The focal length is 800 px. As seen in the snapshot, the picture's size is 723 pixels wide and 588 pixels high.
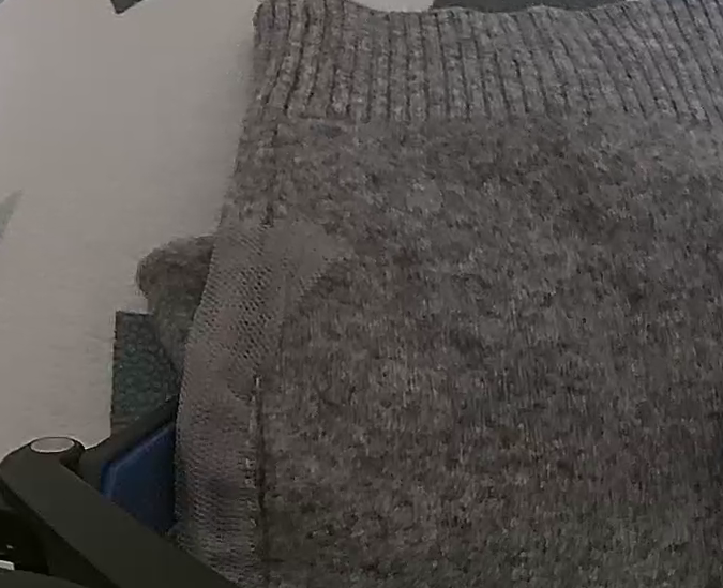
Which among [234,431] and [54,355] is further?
[54,355]

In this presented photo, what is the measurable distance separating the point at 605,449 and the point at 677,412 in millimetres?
16

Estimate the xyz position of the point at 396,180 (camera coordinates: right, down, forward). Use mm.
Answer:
(7, -23, 165)

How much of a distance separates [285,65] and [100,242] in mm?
60

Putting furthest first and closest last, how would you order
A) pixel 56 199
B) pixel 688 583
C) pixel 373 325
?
pixel 56 199, pixel 373 325, pixel 688 583

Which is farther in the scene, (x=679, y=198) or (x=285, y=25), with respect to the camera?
(x=285, y=25)

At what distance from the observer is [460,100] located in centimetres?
17.7

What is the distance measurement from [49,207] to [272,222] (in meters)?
0.063

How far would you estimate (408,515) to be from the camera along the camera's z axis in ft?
0.431

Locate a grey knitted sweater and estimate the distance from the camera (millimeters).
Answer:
[586,254], 155 millimeters

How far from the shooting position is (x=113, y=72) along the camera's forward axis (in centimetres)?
20.0

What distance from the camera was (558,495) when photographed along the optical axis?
13.5 cm

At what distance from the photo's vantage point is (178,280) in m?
0.163

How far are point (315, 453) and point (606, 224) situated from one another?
0.074 m

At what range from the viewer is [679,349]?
0.145 meters

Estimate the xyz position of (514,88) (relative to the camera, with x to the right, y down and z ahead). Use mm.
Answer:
(35, -47, 177)

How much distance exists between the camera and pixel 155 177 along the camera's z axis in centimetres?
18.6

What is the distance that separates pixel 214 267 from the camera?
6.03 inches
